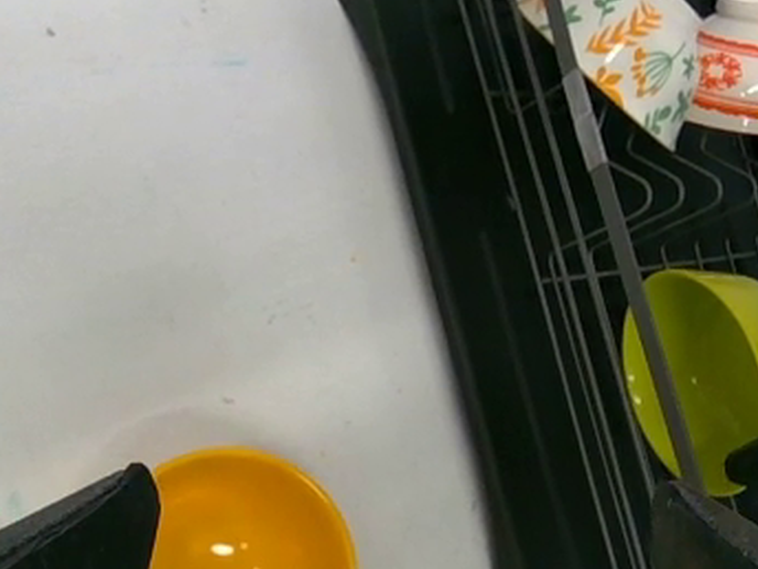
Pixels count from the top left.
Prompt: Which side, right or left, should the arm veer to avoid clipping the cream floral bowl at (631, 25)?
1: left
2: right
Response: 1

Prompt: To move the cream floral bowl at (631, 25) toward the frame edge it is already nearest, should the wrist yaw left or right?
1: left
2: right
Response: 1

